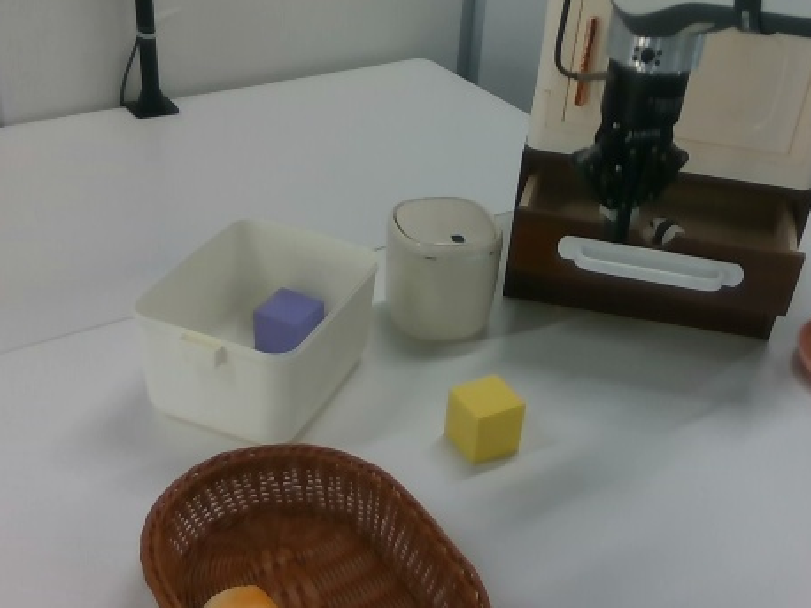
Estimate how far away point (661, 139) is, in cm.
102.5
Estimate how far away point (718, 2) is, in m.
0.765
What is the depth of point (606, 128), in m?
0.999
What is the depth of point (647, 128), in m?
0.980
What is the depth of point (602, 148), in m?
1.002
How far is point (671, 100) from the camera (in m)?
0.973
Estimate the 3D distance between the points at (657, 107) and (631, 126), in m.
0.029
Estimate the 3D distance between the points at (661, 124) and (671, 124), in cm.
1.3
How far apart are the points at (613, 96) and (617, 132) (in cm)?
3.3
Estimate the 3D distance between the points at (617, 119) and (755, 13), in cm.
25.0
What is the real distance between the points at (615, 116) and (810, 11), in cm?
28.7
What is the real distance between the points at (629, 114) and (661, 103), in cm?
3.0
